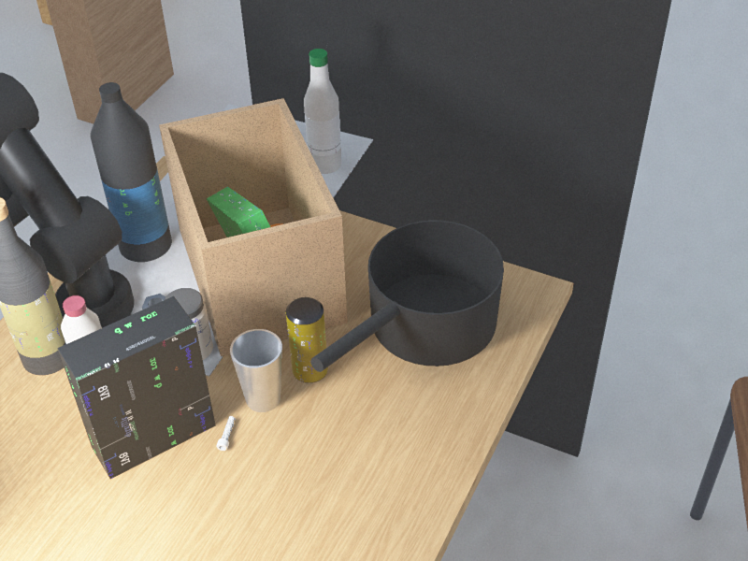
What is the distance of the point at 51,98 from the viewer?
357.9 cm

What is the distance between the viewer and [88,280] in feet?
5.161

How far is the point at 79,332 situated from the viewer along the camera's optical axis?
1.493 metres

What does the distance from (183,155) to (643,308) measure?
5.181ft

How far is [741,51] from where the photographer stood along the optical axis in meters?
3.708

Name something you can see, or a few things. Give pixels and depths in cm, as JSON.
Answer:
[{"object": "pot", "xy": [429, 284], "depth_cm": 168.6}, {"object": "bolt", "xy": [226, 435], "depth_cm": 147.3}]

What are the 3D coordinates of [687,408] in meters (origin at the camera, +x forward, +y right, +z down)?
(2.602, 0.772, 0.314)

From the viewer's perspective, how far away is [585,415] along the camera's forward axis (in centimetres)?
239.1

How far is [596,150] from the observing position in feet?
6.231

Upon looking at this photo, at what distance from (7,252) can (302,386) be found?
45.1 cm

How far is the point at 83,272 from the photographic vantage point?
1.535 metres

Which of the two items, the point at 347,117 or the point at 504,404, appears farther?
the point at 347,117

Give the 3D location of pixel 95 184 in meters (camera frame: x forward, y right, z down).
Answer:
(3.251, -0.855, -0.295)

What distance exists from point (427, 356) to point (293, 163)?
0.382m

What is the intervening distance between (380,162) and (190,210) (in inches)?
28.98

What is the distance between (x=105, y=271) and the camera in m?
1.592

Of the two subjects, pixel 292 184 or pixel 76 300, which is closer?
pixel 76 300

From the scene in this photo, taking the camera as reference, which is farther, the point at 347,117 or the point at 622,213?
the point at 347,117
